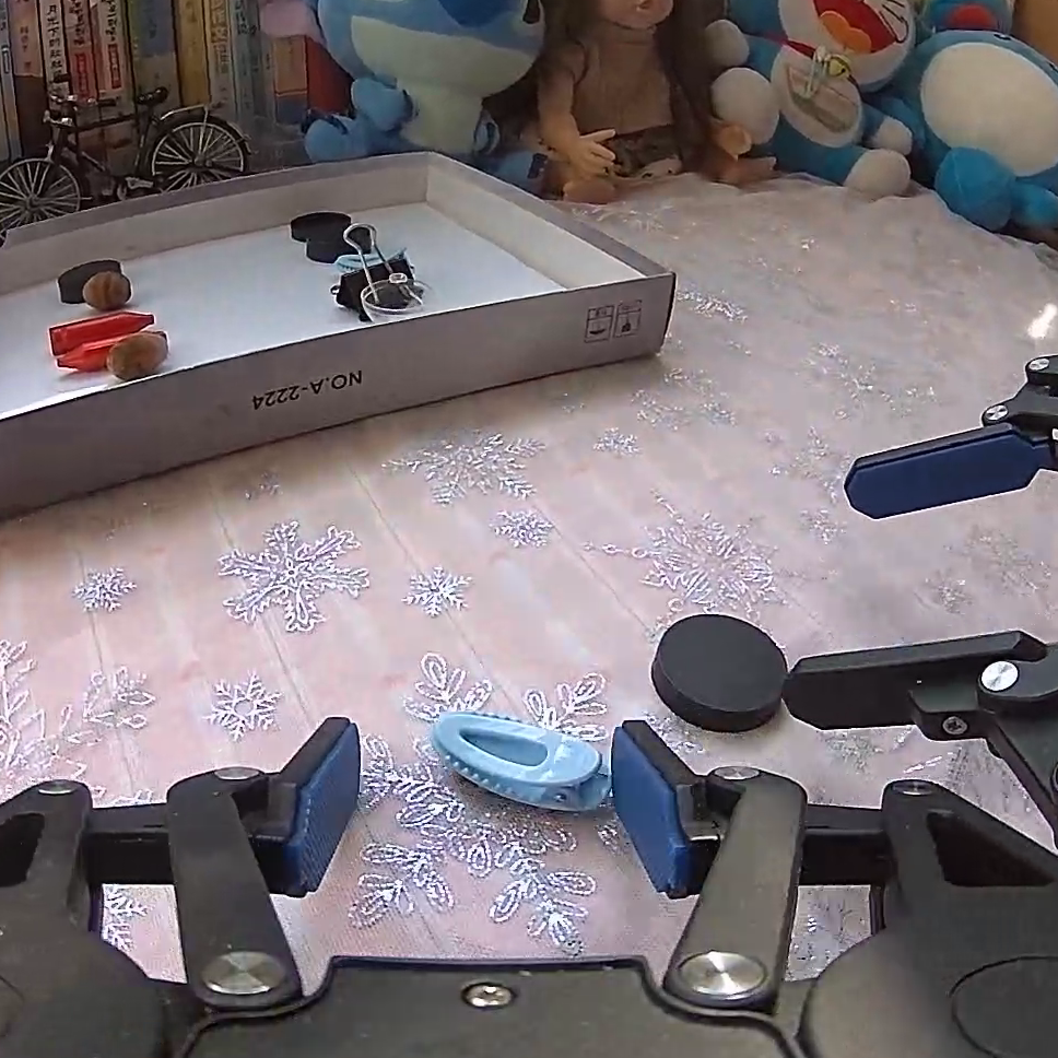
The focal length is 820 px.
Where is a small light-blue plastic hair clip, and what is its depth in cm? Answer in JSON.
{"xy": [521, 761], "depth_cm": 16.5}
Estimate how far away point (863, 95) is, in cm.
59.3
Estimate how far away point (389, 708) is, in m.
0.19
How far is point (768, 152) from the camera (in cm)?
56.7
